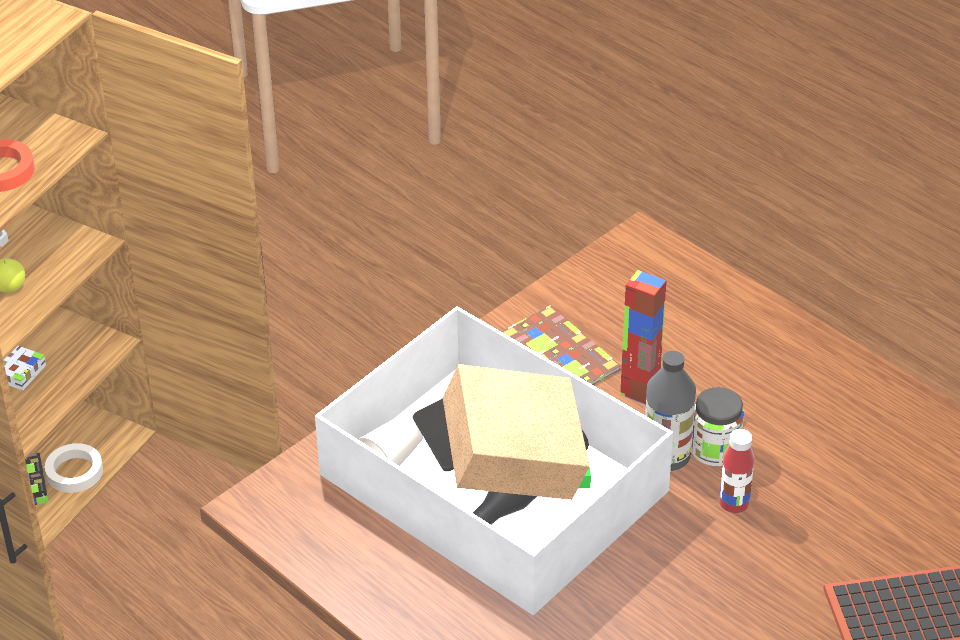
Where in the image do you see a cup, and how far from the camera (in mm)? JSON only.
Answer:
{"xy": [395, 439], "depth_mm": 3064}

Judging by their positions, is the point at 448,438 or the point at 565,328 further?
the point at 565,328

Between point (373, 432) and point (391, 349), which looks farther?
point (391, 349)

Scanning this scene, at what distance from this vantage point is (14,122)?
3.815m

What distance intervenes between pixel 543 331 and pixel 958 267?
1.635 metres

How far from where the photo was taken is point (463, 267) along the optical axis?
15.291 feet

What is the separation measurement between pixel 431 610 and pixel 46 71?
1.376 metres

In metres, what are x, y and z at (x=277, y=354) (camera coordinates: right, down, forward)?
(-0.419, 0.071, 4.465)

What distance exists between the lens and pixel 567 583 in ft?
9.668

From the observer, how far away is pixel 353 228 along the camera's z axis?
4.760 metres

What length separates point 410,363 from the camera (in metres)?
3.148

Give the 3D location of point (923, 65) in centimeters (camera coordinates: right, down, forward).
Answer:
(106.5, -61.1, 518.7)

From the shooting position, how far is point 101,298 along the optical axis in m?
4.109

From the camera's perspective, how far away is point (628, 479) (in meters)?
2.948

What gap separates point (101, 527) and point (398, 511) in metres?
1.273

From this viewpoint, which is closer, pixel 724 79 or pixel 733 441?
pixel 733 441

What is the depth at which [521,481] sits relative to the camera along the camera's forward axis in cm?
293.0

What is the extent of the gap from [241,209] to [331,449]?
817 mm

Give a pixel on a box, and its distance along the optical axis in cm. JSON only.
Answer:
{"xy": [515, 432], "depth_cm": 292.6}
